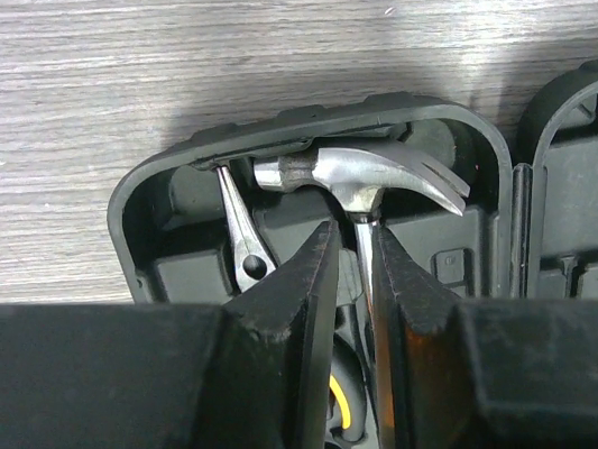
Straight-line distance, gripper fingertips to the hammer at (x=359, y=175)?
0.8 inches.
